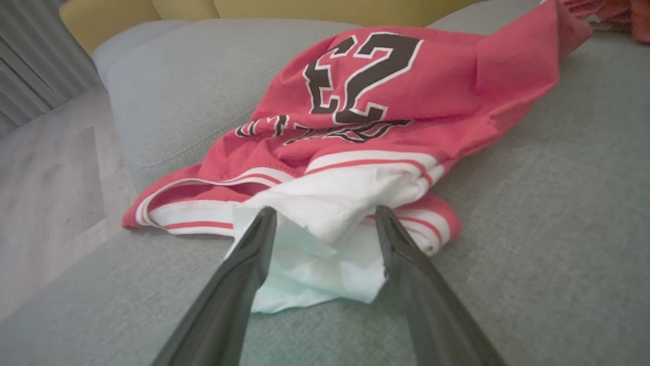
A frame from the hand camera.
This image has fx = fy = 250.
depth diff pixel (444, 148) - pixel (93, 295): -0.035 m
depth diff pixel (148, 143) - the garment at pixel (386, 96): 0.219 m
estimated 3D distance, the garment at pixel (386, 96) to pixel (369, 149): 0.058 m
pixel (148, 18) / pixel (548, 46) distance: 2.648 m
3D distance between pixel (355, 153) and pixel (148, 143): 0.393 m
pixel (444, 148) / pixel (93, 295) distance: 0.239 m
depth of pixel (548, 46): 0.121 m
